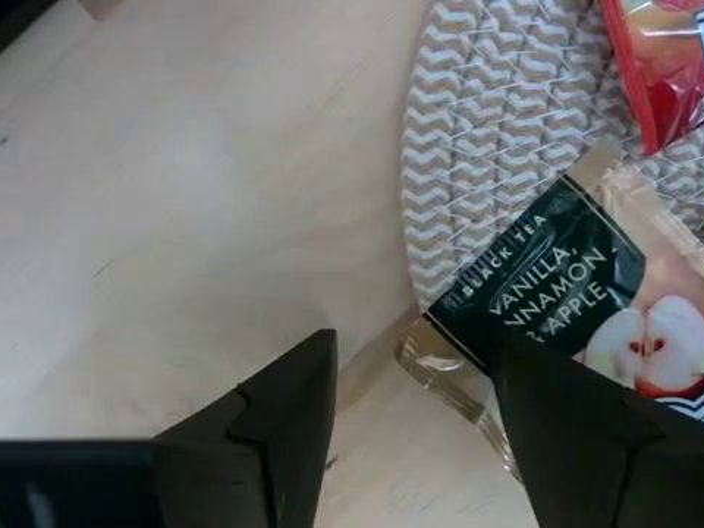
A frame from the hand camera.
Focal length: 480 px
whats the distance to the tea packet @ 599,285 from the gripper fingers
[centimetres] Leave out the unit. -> 4.1
